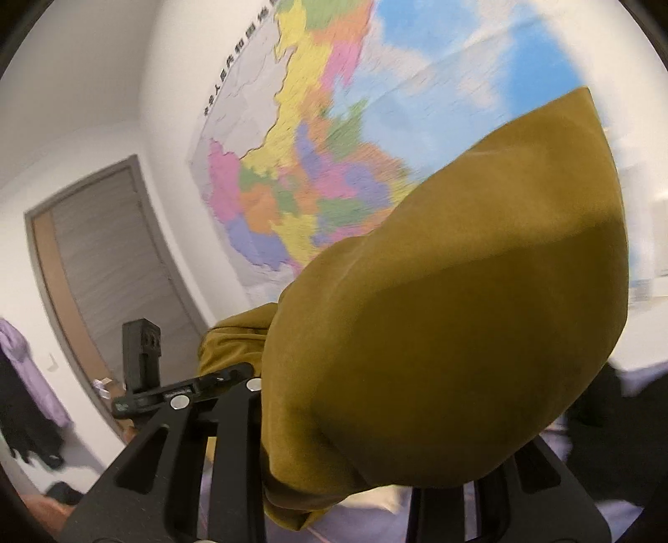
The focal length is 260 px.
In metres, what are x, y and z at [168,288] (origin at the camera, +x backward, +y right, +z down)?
(-1.244, -0.951, 0.083)

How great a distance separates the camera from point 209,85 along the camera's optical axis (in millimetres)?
420

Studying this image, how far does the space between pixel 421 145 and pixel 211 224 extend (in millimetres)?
680

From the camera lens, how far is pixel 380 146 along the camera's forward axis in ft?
0.89

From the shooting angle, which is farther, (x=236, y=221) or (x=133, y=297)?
(x=133, y=297)

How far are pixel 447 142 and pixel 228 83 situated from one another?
1.453 ft

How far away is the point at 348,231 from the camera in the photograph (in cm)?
36.9

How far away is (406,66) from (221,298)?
3.419 feet

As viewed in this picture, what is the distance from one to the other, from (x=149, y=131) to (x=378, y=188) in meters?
1.26

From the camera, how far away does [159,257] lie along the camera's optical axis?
122.7 centimetres

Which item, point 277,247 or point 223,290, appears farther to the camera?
point 223,290

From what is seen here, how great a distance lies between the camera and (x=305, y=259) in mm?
471

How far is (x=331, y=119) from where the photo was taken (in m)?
0.29

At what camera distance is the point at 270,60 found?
29.4 cm

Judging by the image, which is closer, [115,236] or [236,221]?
[236,221]

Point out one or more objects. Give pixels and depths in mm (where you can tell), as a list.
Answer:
- large coloured wall map [317, 167]: 348 mm
- grey door [105, 267]

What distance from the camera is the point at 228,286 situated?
34.32 inches

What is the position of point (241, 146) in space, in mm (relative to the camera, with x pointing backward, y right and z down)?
(-444, -186, -255)
